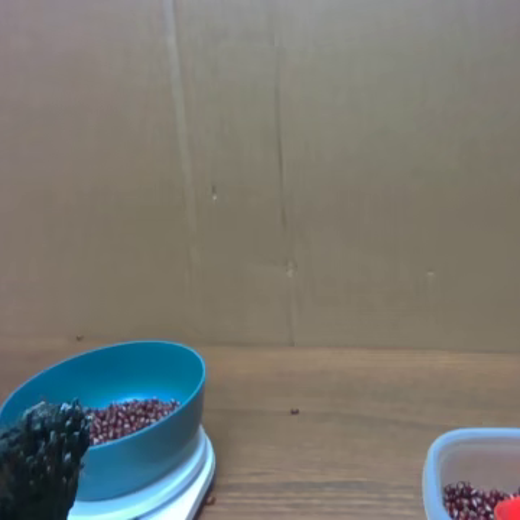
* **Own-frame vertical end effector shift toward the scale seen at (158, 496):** down
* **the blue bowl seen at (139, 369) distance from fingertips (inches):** 17.1
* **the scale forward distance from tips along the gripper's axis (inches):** 7.2
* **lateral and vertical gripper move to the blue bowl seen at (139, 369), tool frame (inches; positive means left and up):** +7.3, -9.1
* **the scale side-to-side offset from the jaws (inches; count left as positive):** +5.0
